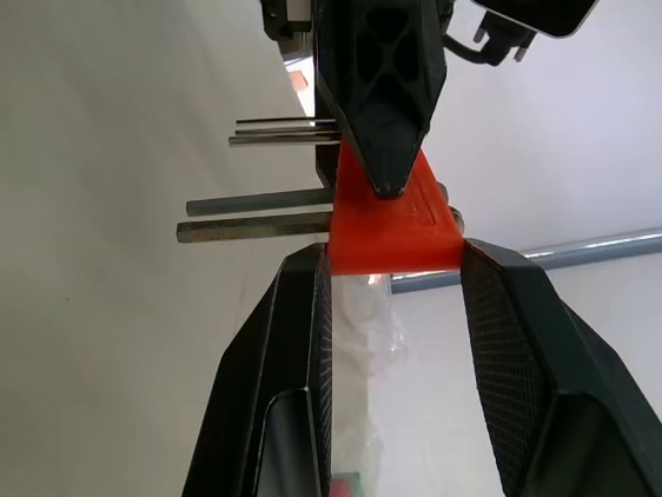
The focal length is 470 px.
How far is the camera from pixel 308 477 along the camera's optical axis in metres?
0.07

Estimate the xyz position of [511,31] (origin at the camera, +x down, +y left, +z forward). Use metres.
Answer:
(-0.079, -0.066, 0.166)

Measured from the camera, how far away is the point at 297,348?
0.213 ft

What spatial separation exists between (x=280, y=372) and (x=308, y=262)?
1.10 inches

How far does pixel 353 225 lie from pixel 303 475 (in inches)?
1.95

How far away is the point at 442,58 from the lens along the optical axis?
0.301 ft

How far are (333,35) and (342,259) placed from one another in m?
0.04

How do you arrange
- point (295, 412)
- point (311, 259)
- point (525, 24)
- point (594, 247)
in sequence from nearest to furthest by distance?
point (295, 412) < point (311, 259) < point (525, 24) < point (594, 247)

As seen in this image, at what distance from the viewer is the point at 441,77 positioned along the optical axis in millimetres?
92

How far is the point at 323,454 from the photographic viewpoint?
68 millimetres

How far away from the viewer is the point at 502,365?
0.239 ft

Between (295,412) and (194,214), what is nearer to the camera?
(295,412)

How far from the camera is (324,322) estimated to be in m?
0.08

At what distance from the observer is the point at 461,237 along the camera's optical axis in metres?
0.10

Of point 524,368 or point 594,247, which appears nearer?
point 524,368

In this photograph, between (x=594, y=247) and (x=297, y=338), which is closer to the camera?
(x=297, y=338)

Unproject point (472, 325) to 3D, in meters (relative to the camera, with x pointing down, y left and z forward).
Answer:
(0.015, -0.027, 0.089)

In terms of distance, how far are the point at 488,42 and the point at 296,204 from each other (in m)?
0.12

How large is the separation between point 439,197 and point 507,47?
0.352 feet

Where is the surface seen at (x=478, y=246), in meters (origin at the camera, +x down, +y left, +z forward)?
(0.000, -0.029, 0.091)

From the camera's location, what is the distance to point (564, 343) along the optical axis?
63 mm

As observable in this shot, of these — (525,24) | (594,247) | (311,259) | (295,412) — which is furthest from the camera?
(594,247)

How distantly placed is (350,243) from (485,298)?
29mm
